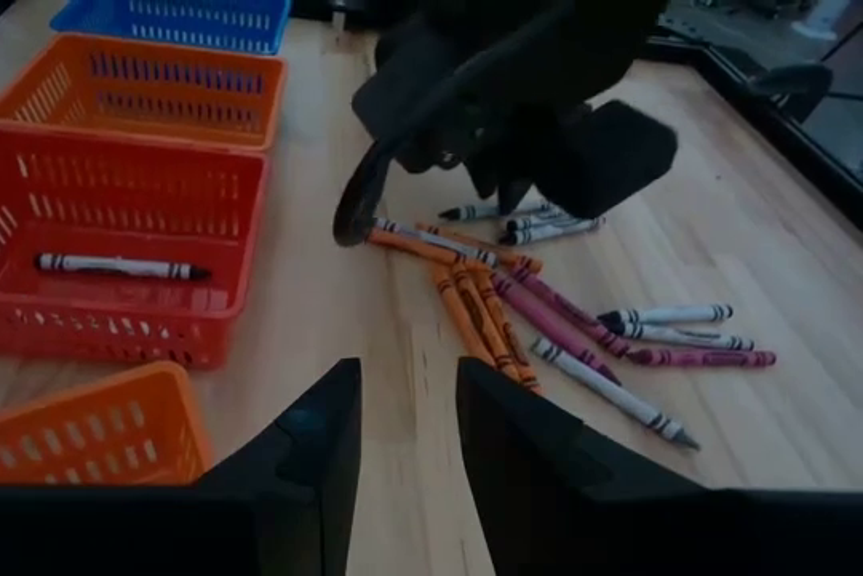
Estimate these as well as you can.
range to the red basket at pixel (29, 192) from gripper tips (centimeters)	26.7
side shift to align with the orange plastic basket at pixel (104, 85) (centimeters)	left by 18.6
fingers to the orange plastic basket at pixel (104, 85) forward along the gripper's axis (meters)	0.290
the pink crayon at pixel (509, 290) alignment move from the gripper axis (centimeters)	right by 7.9; down by 5.2
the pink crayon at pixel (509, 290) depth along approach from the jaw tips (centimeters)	19.2
